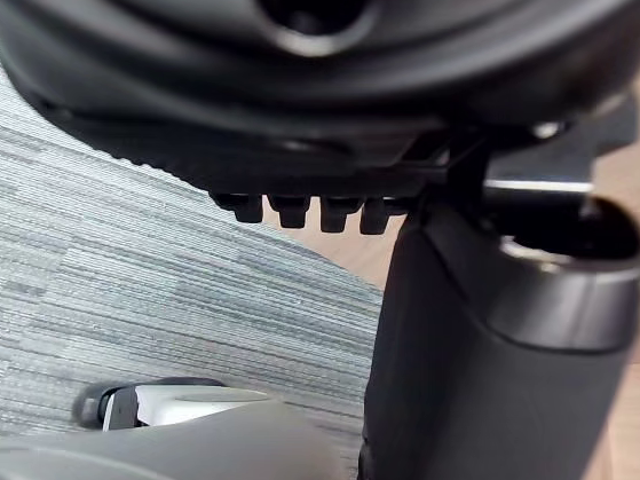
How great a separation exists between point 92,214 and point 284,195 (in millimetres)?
541

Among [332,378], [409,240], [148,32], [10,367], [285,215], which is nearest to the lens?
[148,32]

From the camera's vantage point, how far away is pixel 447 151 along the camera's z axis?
5.2 cm

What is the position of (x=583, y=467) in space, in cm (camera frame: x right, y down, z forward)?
(3.6, 3.1, 4.6)

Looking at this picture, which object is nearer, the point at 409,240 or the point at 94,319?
the point at 409,240

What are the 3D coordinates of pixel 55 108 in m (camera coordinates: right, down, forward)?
(-0.039, -0.019, 0.050)

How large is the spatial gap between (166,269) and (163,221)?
0.079 m

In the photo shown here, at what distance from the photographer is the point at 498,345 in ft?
0.140

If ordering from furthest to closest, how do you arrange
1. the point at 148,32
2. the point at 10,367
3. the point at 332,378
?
the point at 332,378 → the point at 10,367 → the point at 148,32

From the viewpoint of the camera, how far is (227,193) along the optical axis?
8.6cm

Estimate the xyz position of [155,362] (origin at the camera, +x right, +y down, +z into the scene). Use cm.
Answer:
(-23.7, 17.6, 48.3)

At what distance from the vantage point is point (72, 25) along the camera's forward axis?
38 millimetres

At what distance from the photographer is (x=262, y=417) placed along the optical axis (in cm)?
13.4

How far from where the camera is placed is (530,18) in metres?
0.036

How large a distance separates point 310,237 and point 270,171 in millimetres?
462

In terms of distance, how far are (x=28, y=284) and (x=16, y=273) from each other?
22 millimetres

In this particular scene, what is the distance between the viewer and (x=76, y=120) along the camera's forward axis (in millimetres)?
51

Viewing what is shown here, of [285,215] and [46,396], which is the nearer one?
[285,215]

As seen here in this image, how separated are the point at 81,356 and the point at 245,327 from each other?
222 mm

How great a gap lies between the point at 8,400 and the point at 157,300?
0.674 feet

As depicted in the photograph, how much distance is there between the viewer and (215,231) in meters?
0.568

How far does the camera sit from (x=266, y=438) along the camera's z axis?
10.3 cm
